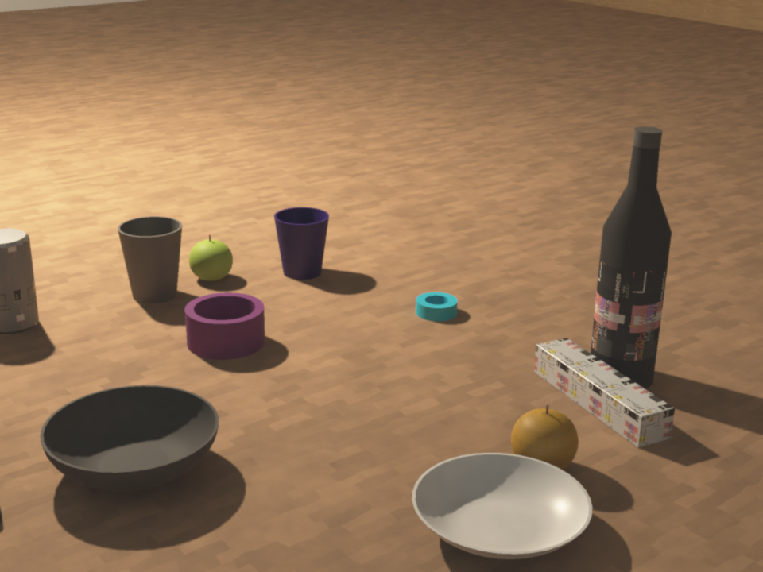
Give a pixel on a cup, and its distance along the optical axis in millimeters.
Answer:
(152, 257), 1440 millimeters

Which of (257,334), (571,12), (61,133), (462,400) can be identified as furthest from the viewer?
(571,12)

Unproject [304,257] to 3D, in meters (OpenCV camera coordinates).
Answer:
(-0.110, -0.040, 1.544)

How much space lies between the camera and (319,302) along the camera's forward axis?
4.880ft

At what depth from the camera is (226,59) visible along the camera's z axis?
3094mm

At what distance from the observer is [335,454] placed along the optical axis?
3.674 ft

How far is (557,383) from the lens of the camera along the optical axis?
49.55 inches

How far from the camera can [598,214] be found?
73.22 inches

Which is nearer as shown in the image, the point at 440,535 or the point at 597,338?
the point at 440,535

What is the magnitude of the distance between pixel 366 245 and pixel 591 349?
517 mm

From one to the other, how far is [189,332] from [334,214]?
558 millimetres

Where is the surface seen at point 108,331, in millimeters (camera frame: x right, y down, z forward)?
(-350, 59, 1389)

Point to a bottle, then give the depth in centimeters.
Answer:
(633,268), 120.1 centimeters

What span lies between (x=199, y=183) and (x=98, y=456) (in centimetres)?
95.6

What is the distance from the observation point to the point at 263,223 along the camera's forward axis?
1.787m

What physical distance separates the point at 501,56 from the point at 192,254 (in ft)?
6.258

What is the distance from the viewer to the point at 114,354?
4.356 ft

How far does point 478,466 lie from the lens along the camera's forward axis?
106.2 centimetres

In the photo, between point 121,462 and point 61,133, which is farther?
point 61,133
